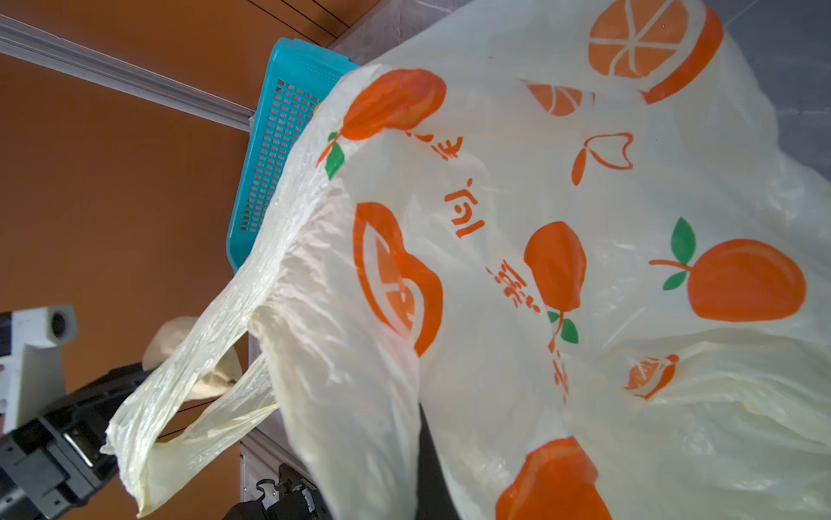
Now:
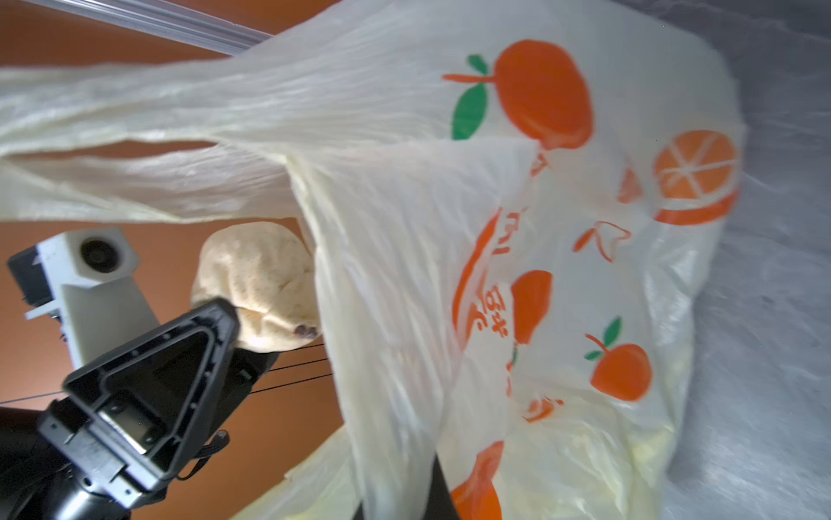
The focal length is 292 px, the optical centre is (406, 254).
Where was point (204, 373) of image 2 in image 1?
moved
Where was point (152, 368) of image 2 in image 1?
moved
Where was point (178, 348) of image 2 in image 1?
moved
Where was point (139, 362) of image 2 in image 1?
moved
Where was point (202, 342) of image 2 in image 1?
moved
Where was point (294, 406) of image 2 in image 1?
hidden
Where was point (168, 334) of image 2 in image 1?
moved
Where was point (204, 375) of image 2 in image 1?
moved
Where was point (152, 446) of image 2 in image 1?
moved
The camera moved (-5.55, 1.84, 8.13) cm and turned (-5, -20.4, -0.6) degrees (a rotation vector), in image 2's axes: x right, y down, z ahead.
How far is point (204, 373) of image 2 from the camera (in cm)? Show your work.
Match in image 1: it moved, so can't triangulate
Depth by eye ≈ 14.3 cm
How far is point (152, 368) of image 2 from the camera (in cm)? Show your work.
Match in image 1: it moved, so can't triangulate
Depth by eye ≈ 14.8 cm
